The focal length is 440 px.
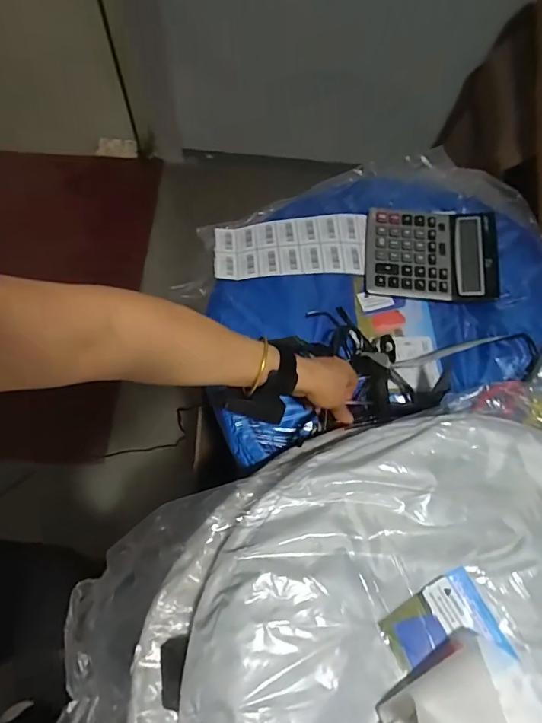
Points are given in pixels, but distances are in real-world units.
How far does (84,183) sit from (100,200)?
80mm

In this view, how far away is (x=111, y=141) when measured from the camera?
1.799 m

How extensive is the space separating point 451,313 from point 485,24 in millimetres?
1061

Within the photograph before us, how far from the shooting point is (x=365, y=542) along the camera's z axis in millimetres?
448

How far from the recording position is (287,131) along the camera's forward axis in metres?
1.426

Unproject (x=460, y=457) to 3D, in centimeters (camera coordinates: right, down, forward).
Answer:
(20.7, 10.5, 47.5)

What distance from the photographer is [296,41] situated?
1023 mm

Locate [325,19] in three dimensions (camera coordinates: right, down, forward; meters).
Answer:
(0.120, -0.754, 0.961)

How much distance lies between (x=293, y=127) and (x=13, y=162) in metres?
1.084

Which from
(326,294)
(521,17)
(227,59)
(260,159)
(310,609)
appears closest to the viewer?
(310,609)

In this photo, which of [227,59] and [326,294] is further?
[227,59]

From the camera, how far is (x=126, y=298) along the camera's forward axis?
33.6cm

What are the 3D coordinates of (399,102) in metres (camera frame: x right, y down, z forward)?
(0.395, -0.798, 1.343)

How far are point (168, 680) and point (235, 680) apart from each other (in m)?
0.075

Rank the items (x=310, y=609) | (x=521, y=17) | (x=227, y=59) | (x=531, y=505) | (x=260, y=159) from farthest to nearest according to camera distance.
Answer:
(x=260, y=159) > (x=521, y=17) > (x=227, y=59) > (x=531, y=505) > (x=310, y=609)

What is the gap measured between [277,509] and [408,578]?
150 millimetres

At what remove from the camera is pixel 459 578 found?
0.452 metres

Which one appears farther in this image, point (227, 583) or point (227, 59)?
point (227, 59)

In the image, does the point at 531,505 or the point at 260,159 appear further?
the point at 260,159

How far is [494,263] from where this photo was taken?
2.082 feet

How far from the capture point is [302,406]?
58.5 cm

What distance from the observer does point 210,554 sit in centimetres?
46.7

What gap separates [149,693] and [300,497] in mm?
234
